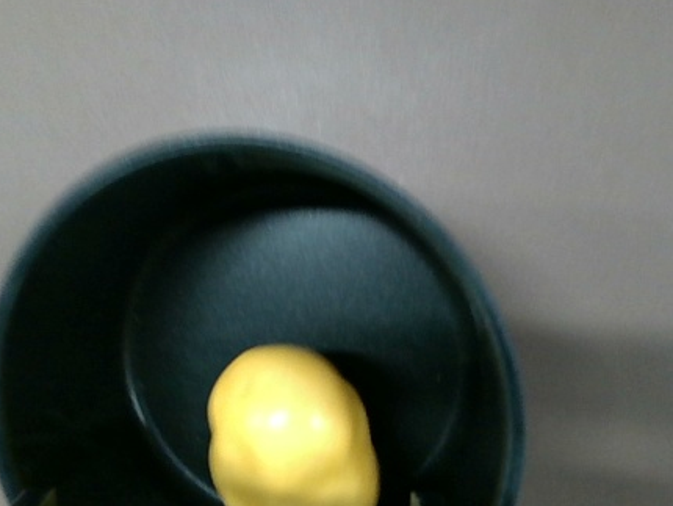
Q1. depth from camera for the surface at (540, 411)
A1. 249 mm

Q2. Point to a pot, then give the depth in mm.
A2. (291, 285), 250 mm

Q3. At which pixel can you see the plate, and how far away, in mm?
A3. plate not visible

